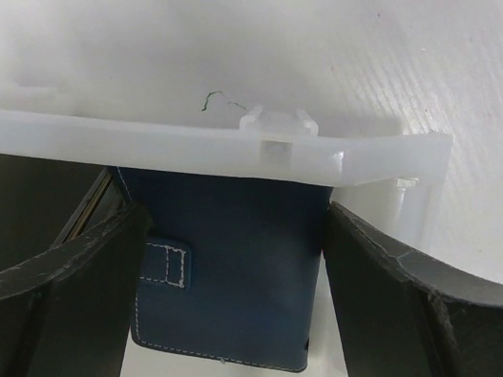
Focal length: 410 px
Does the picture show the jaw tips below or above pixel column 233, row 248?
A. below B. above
B.
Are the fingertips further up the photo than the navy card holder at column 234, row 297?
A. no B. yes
B.
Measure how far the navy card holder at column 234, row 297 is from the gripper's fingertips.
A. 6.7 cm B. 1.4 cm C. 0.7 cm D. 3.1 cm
D.
